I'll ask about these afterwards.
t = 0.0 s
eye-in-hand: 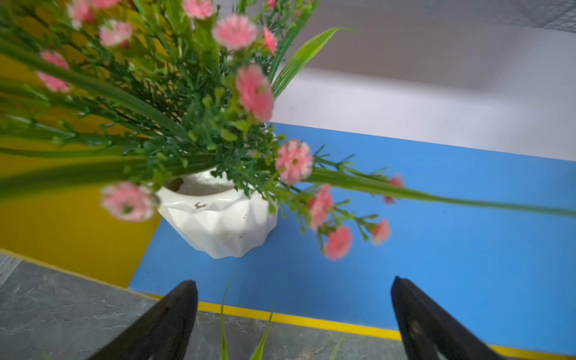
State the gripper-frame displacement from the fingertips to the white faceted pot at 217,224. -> 4.6 cm left, then 0.5 cm up, then 3.9 cm forward
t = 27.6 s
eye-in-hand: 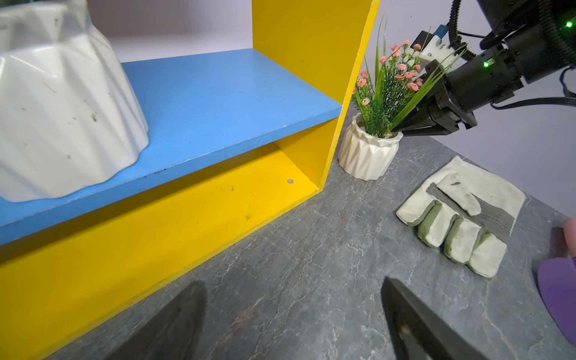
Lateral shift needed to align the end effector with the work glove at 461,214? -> 27.4 cm right
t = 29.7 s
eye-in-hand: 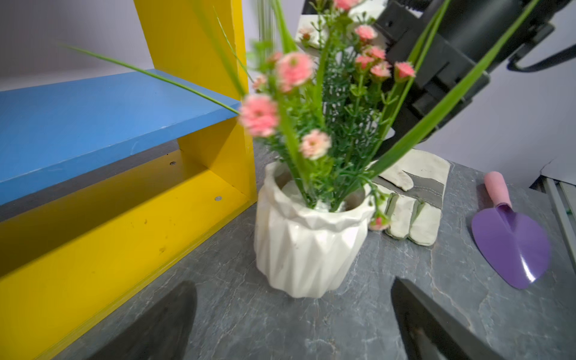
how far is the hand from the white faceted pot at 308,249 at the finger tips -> approx. 3.6 cm
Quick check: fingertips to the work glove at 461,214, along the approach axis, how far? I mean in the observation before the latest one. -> approx. 20.0 cm
